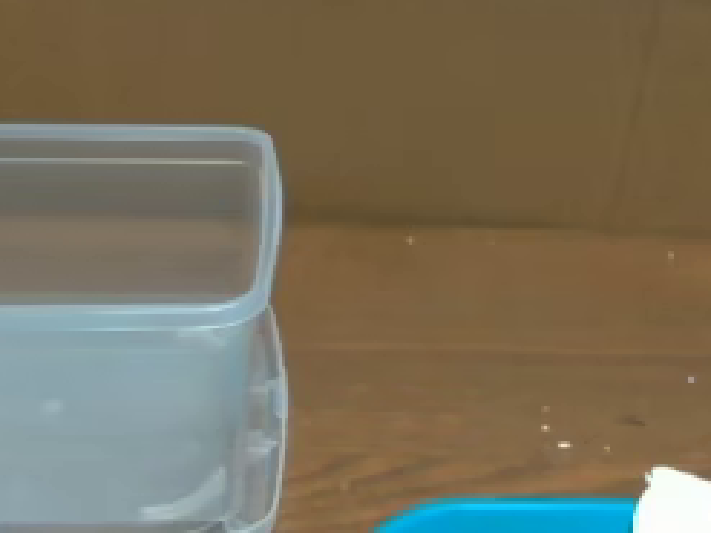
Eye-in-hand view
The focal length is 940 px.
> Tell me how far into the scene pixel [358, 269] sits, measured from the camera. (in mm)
I'd say 571 millimetres.
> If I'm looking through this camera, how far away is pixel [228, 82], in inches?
Close to 22.8 inches.
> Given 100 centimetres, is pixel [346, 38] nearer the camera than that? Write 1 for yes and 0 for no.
1
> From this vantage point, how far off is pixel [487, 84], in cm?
About 58.5 centimetres.
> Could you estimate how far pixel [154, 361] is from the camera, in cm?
I'd say 31.0 centimetres.
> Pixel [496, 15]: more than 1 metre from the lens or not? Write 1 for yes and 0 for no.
0
